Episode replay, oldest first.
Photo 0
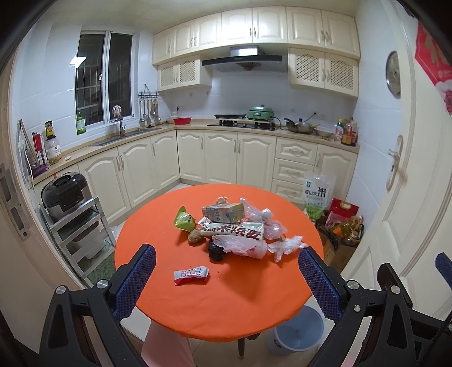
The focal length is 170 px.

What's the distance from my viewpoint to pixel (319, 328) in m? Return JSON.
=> {"answer_m": 0.588}
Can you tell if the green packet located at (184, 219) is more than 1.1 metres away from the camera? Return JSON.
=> {"answer": false}
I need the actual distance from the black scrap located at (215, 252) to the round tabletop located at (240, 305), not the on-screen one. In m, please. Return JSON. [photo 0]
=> {"answer_m": 0.151}
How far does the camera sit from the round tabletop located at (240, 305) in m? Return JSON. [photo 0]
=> {"answer_m": 0.315}
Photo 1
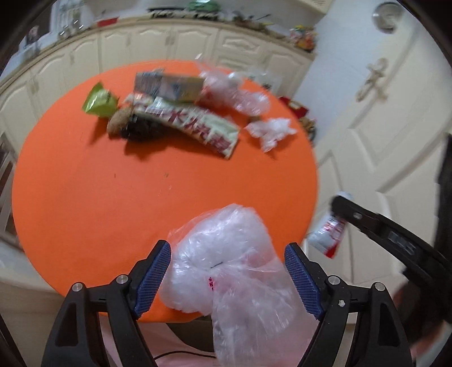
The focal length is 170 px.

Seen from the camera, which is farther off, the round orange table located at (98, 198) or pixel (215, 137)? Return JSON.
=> {"answer": "pixel (215, 137)"}
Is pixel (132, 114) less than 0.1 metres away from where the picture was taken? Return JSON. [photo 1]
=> {"answer": false}
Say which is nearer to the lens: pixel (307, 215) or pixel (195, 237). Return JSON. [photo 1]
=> {"answer": "pixel (195, 237)"}
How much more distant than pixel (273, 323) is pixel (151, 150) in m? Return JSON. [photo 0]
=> {"answer_m": 1.550}
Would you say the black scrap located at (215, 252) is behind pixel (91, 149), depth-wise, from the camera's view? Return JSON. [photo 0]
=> {"answer": false}
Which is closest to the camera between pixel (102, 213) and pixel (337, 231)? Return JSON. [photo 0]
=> {"answer": "pixel (102, 213)"}
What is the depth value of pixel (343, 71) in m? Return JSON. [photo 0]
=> {"answer_m": 1.177}
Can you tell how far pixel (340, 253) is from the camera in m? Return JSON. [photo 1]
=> {"answer_m": 0.494}
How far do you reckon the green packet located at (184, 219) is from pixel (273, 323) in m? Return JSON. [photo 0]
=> {"answer_m": 0.357}
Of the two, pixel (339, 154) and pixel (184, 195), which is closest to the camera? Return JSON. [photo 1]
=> {"answer": "pixel (184, 195)"}
